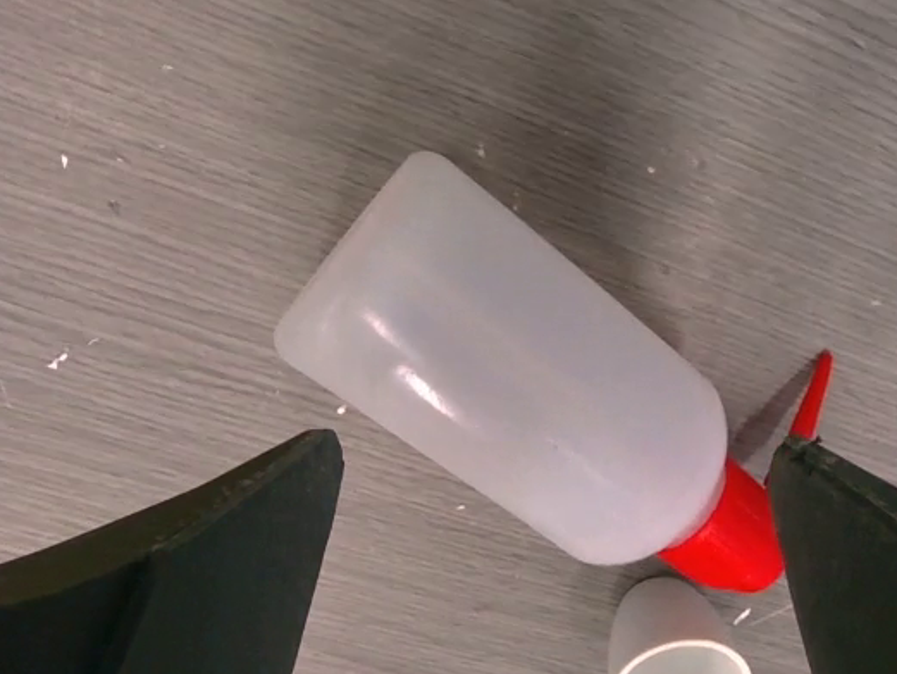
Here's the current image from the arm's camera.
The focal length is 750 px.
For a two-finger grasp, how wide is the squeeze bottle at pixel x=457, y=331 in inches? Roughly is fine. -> around 2 in
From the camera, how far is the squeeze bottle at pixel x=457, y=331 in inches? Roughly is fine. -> around 6 in
